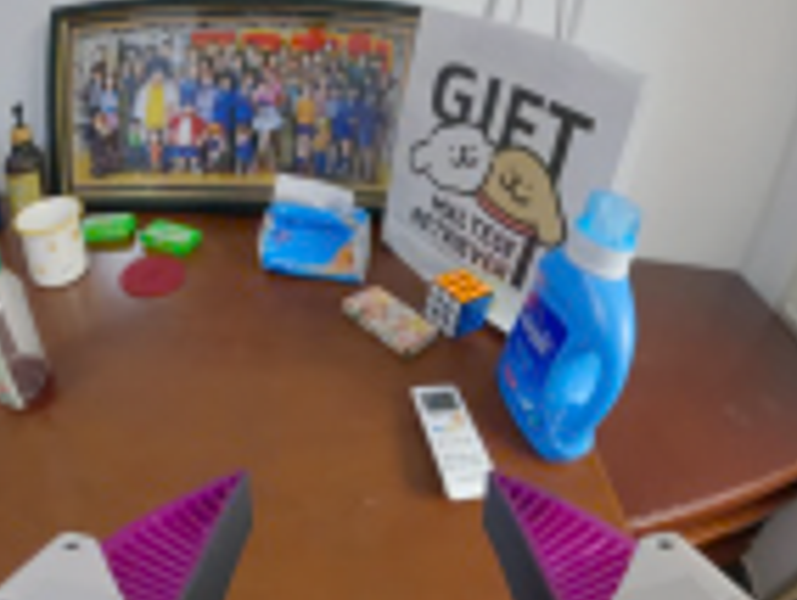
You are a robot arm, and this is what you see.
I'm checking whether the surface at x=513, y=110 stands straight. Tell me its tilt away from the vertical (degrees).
1°
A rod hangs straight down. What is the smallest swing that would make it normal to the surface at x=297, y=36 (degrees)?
78°
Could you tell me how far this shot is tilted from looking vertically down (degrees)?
54°
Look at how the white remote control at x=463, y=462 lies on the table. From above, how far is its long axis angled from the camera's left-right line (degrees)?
77°
